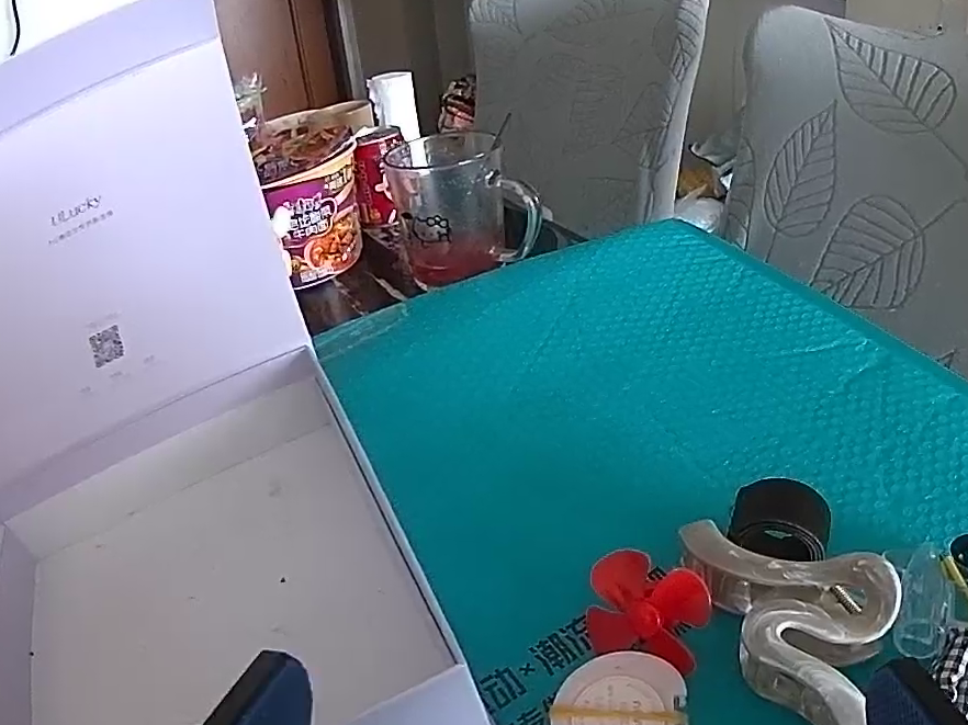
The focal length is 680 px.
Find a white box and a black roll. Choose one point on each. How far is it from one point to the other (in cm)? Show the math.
White box: at (191, 598), depth ≈ 28.4 cm
Black roll: at (780, 512), depth ≈ 25.8 cm
Gap in the image plane ≈ 27.2 cm
Depth gap = 28.4 - 25.8 = 2.6 cm
Total distance = √(gap in the image plane² + depth gap²) = √(27.2² + 2.6²) = 27.3 cm
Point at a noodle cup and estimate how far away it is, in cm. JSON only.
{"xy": [312, 214], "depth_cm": 48.0}
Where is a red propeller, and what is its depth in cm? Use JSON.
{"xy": [646, 603], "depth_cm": 24.6}
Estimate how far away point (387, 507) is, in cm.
25.0
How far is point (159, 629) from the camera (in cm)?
27.0
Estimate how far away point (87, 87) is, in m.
0.28
